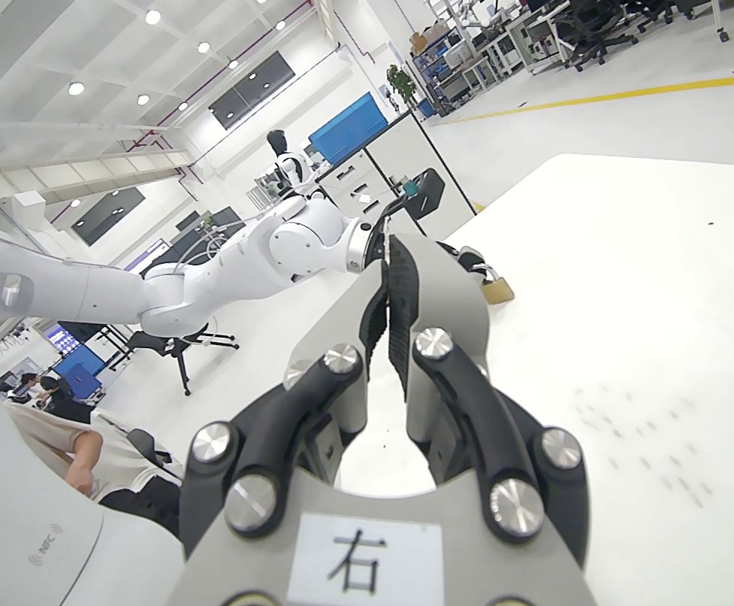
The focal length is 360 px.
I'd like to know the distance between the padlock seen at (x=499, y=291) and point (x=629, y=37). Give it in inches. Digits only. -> 173.4
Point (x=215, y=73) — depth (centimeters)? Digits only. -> 542.2
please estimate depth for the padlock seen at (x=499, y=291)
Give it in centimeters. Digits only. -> 46.7
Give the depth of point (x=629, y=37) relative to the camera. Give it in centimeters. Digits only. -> 307.3
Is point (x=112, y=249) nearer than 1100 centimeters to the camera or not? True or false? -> True.
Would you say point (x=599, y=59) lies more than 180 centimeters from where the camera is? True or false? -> True.
